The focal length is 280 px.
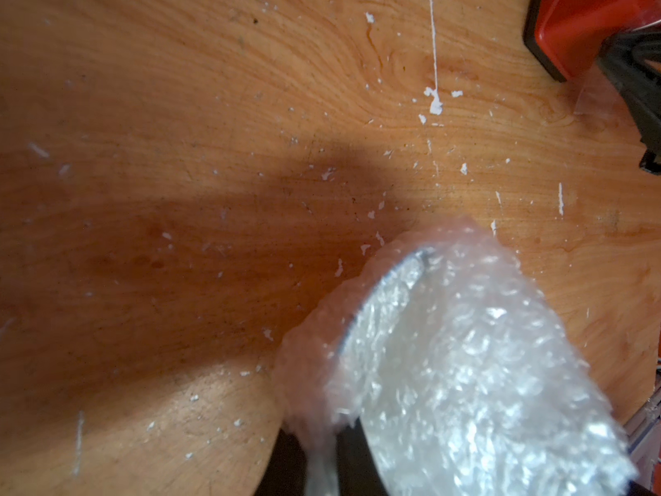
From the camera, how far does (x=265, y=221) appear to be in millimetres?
119

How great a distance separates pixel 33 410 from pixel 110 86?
0.333ft

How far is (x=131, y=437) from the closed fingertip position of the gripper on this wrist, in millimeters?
72

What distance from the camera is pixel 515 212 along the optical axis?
22.4cm

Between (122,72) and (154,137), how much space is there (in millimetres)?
21

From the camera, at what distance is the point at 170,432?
10.8 centimetres

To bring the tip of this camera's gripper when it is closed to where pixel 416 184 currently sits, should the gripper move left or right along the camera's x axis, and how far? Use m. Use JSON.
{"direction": "right", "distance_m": 0.055}

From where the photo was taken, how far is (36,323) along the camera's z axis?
0.08 meters

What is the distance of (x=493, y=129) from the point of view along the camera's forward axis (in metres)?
0.20

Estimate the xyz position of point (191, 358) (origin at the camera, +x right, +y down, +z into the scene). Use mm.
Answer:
(-56, 41, 109)

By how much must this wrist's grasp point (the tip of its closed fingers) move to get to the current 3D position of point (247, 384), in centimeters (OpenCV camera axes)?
(-3.2, 0.8, 2.6)

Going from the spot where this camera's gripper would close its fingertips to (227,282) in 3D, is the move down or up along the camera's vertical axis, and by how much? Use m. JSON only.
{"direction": "up", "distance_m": 0.035}

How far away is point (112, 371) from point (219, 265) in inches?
1.97

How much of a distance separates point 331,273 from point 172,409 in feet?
0.28

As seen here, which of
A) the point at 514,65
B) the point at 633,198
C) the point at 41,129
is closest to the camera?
the point at 41,129

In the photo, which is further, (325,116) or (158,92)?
(325,116)

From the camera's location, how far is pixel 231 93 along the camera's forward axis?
10.7 centimetres

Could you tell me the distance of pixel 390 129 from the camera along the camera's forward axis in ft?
0.49

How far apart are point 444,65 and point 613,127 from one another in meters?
0.27

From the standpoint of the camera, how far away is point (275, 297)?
0.12 m

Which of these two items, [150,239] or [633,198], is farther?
[633,198]

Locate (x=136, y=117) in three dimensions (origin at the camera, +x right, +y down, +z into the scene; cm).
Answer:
(-6.7, -4.2, 9.1)

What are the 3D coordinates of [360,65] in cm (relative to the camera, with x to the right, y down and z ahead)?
(1.4, -8.4, 13.6)

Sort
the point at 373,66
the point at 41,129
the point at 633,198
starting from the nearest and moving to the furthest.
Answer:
1. the point at 41,129
2. the point at 373,66
3. the point at 633,198

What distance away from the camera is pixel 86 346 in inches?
3.58

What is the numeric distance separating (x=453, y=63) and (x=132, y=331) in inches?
8.34

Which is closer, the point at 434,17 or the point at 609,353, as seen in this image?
the point at 434,17
